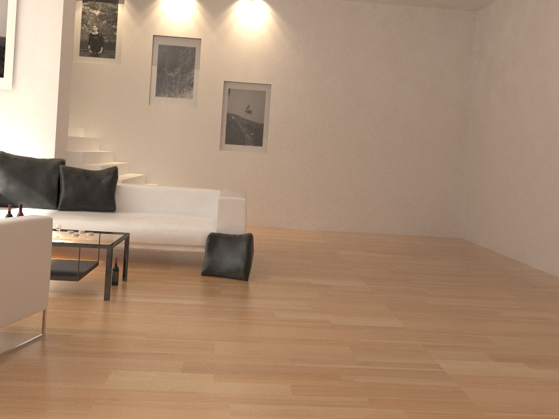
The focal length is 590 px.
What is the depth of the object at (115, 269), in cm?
505.6
